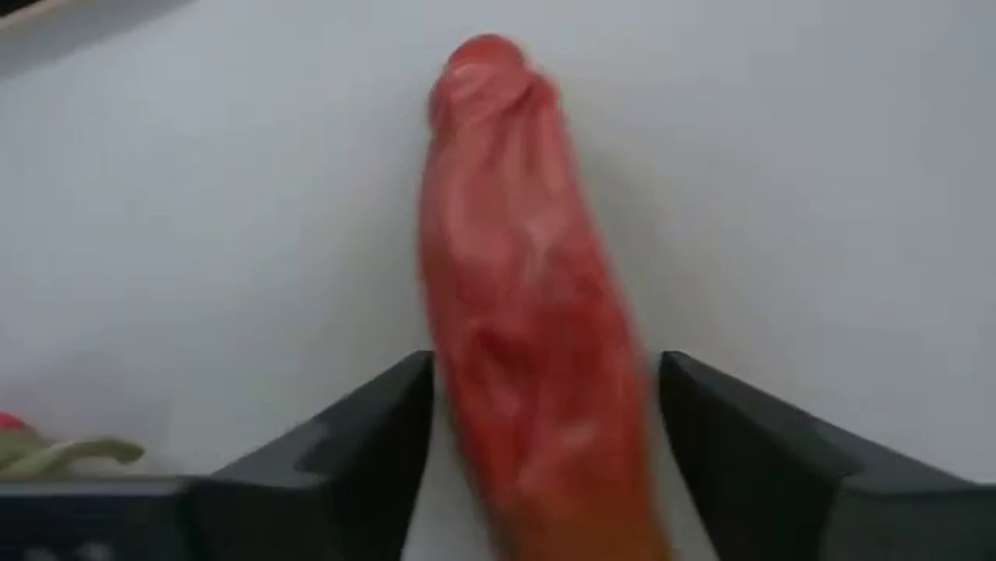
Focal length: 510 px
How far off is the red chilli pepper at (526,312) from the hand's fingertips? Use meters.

0.039 m

